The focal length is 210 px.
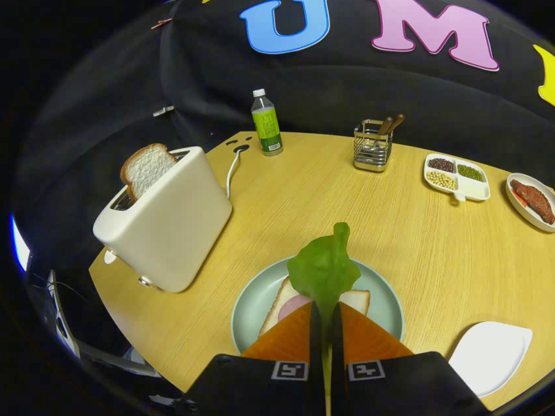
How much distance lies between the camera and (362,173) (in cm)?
45.7

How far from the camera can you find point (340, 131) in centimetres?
64.7

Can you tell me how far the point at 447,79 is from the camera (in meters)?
0.33

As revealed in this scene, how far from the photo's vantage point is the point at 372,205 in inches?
14.63

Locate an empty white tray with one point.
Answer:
(489,356)

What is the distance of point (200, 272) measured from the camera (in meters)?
0.35

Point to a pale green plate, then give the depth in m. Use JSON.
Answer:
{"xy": [248, 299], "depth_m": 0.256}

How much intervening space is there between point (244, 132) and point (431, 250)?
83.2 centimetres

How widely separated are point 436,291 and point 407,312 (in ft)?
0.18

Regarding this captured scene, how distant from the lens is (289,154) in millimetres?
597

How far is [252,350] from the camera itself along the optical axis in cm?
8.2

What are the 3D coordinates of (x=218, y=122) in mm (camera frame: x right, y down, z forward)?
(-282, -429, 870)

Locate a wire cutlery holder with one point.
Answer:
[373, 147]

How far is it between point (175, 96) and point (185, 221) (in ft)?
2.81

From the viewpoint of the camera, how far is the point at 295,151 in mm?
604

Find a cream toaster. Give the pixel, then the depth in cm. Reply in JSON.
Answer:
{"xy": [168, 221], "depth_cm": 28.3}

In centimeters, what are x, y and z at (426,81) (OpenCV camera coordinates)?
(36.5, -41.0, 37.6)

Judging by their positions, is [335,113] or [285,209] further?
[335,113]

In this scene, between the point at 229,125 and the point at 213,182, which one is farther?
the point at 229,125

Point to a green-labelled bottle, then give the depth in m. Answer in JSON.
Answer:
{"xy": [266, 123], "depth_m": 0.529}

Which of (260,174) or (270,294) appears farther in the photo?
(260,174)

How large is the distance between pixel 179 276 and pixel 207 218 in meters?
0.12
